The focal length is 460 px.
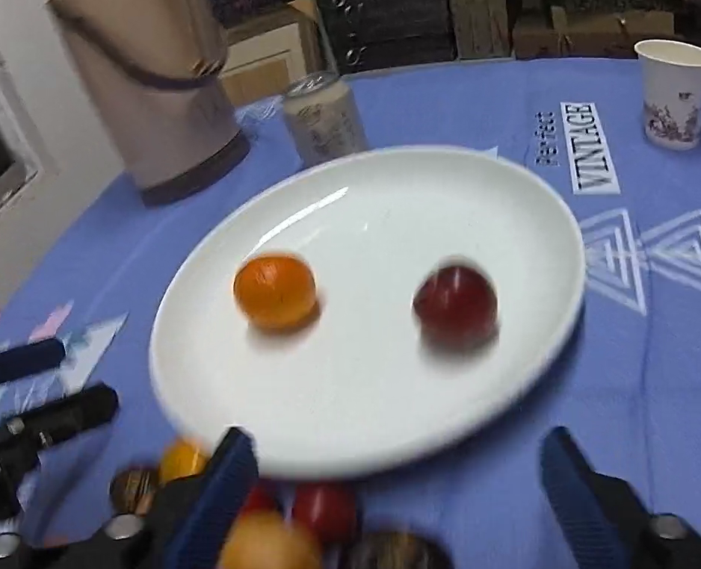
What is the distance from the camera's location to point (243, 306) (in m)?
0.258

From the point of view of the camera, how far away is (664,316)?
0.202 metres

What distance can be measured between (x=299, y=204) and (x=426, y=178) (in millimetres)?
99

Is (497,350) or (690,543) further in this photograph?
(497,350)

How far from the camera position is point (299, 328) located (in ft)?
0.900

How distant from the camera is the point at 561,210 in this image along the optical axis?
236 mm

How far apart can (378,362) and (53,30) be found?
1610 millimetres

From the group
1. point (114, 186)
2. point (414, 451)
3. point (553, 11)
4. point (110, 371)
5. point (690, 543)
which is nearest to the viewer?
point (690, 543)

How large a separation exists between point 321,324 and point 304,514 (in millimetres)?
124

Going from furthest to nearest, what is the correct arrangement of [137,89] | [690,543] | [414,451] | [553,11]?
[553,11]
[137,89]
[414,451]
[690,543]

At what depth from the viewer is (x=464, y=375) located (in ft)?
0.693

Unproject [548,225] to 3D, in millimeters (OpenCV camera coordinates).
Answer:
(111, -35, 243)

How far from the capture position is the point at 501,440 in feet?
0.614

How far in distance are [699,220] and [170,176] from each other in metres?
0.514

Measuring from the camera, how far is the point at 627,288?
223 mm

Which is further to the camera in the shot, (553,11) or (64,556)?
(553,11)

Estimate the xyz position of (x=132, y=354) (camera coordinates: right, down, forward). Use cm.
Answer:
(-16.7, 5.0, 31.9)

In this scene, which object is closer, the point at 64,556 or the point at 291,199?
the point at 64,556

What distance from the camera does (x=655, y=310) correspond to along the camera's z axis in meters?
0.206

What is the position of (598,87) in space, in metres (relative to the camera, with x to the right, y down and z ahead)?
(0.266, -0.223, 0.418)

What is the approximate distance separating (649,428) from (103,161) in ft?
5.455

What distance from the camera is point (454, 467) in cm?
18.6

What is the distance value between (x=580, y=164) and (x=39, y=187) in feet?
4.929
